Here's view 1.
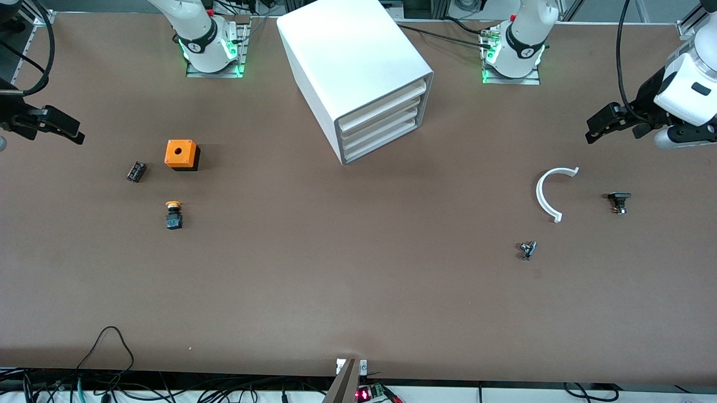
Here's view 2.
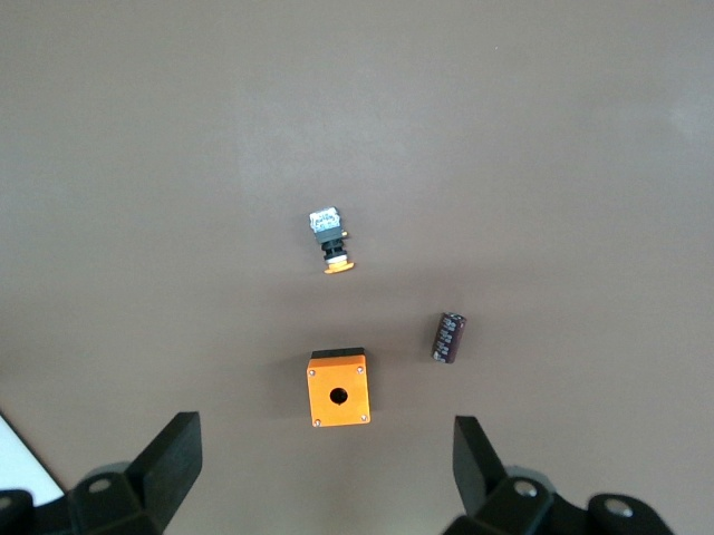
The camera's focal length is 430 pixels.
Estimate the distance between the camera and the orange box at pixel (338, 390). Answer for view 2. ~54.8 centimeters.
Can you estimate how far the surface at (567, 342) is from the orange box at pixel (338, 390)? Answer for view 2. ~31.6 centimeters.
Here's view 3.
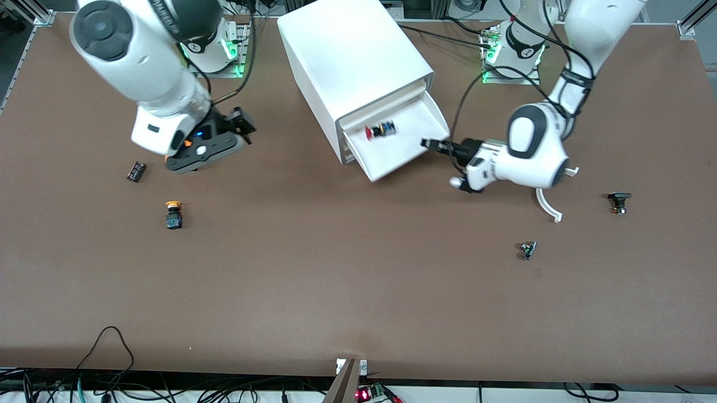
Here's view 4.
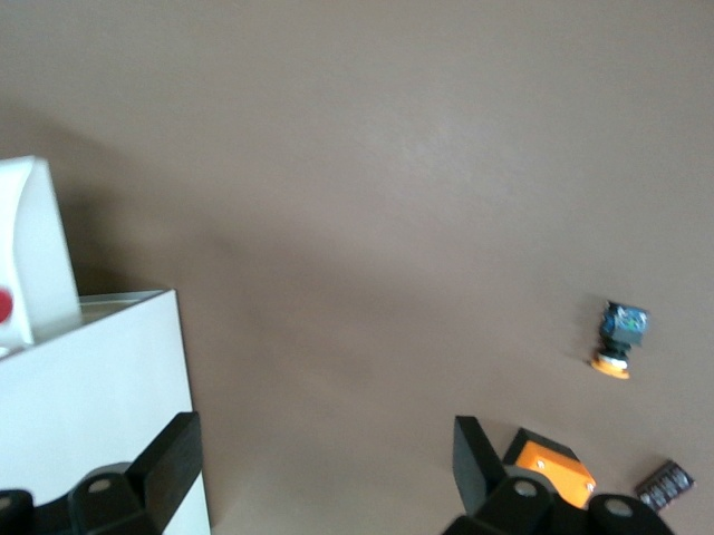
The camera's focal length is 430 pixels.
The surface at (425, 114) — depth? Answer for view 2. ~53.4 centimeters.
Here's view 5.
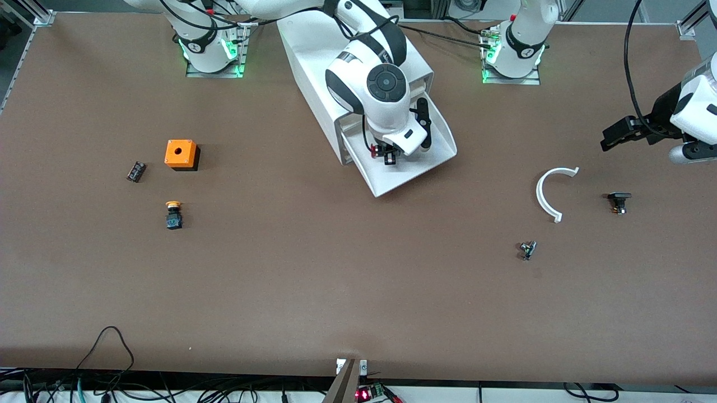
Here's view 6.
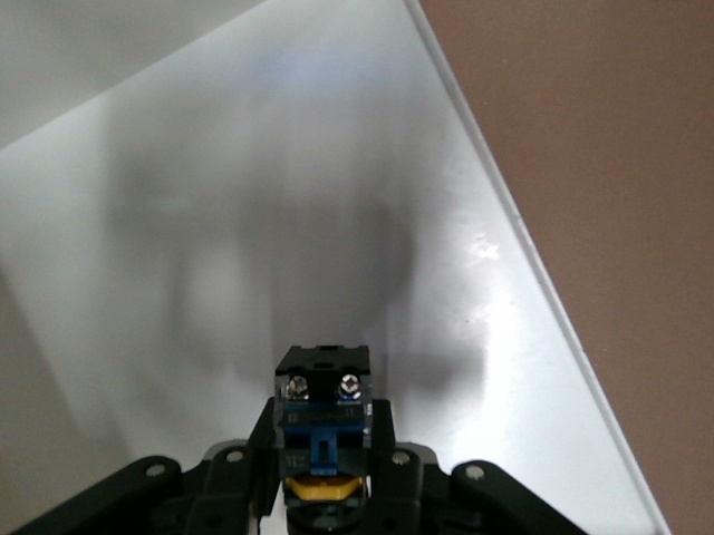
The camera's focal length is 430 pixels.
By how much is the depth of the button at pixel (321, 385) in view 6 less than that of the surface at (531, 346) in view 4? 37.9 centimeters.
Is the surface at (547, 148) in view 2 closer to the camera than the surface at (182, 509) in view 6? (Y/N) N.
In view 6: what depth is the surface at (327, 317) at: ~16.4 centimeters.
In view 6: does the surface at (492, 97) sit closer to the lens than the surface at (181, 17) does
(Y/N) N.
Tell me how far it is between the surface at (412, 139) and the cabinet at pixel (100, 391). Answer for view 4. ~39.6 centimeters.
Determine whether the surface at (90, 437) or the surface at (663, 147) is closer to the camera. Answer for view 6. The surface at (90, 437).
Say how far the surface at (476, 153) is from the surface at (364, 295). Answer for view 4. ~20.6 centimeters.
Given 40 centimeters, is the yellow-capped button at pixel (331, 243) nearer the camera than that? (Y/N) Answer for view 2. N.
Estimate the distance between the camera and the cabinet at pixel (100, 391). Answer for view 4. ~38.3 centimeters.
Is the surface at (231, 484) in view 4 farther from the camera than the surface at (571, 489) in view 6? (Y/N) Y.
